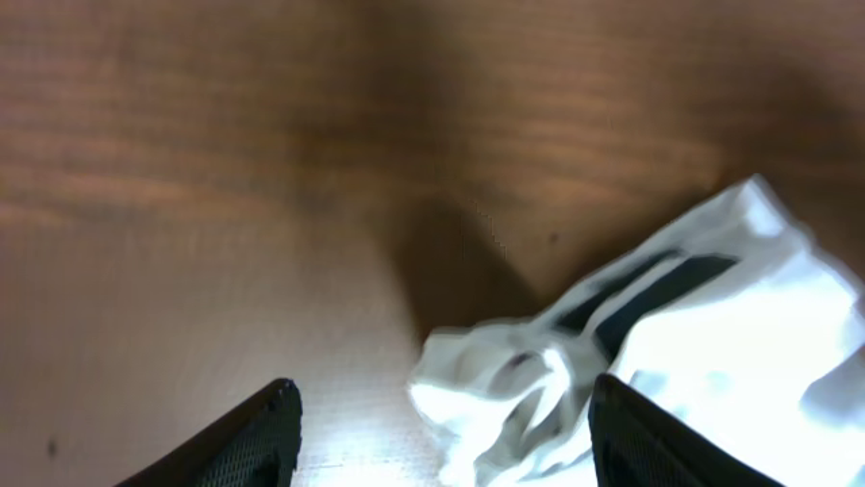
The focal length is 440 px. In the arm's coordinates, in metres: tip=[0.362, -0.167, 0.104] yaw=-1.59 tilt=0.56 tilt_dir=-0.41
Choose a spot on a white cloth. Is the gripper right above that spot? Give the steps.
White cloth: at (712, 318)
Spot straight below the gripper: (377, 329)
Offset right in the image: about 0.119 m
Offset up in the image: about 0.010 m
Image right, in the arm's axes = (cos(yaw), sin(yaw)) = (cos(-1.59), sin(-1.59)) = (-0.019, -1.000)
Image up, in the arm's axes = (-sin(yaw), cos(yaw)) = (1.000, -0.019)
Move = offset right * image right + offset up * image up = 0.119 * (-0.019, -1.000) + 0.010 * (1.000, -0.019) = (0.008, -0.119) m
Target = tip + move = (0.362, -0.167) + (0.008, -0.119) = (0.370, -0.286) m
Distance to move = sqrt(0.008^2 + (-0.119)^2) = 0.119 m
Lined up (within 0.02 m)? 0.119 >= 0.02, so no
